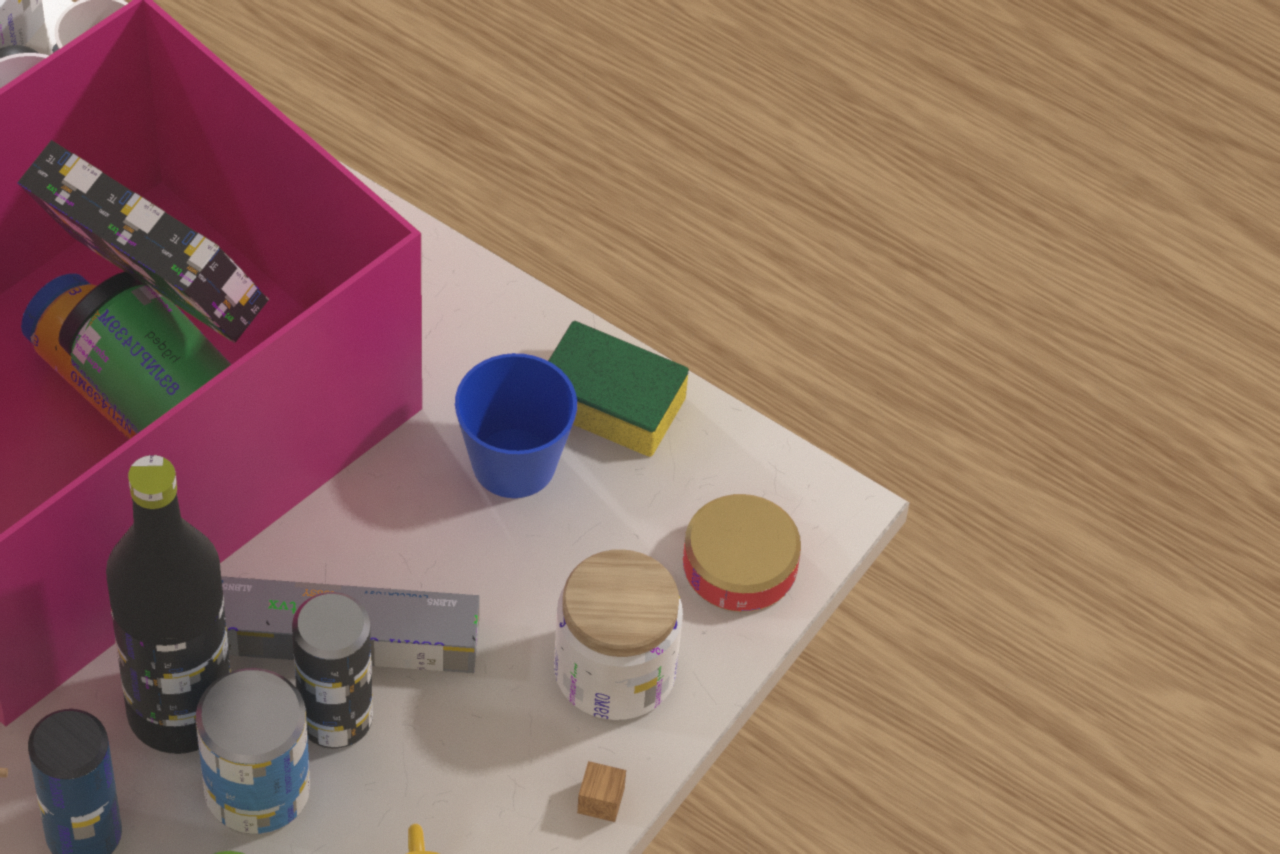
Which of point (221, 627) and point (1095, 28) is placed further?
point (1095, 28)

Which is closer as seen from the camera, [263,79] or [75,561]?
[75,561]

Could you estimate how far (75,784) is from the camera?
7.777 ft

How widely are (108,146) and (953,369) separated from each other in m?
1.132

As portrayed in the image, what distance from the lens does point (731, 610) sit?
8.548 ft

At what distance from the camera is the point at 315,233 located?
2.640 meters

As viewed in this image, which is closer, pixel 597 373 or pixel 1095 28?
pixel 597 373

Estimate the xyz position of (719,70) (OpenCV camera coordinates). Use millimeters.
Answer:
(84, -377, 3779)

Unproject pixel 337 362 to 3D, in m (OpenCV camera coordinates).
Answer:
(-0.215, -0.046, 2.547)

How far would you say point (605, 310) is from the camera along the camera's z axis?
3597 mm

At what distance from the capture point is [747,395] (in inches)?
139.63

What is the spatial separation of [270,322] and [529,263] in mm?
913

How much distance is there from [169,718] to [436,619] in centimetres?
20.5

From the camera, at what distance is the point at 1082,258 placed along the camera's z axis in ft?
12.013

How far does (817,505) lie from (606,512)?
0.158m

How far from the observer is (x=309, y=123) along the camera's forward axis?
3.713 m

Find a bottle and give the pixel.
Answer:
[165,612]

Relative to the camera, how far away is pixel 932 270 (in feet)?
11.955
